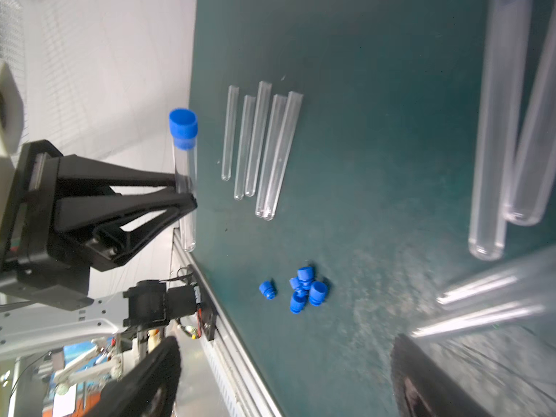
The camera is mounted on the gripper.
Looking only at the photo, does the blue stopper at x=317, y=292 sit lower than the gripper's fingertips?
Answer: no
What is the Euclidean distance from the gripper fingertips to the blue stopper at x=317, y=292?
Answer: approximately 6.0 inches
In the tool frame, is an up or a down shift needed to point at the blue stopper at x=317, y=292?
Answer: down
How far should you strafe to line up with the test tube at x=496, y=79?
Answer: right: 5.0 inches
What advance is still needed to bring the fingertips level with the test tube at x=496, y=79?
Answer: approximately 4.0 inches
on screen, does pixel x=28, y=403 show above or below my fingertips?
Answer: below
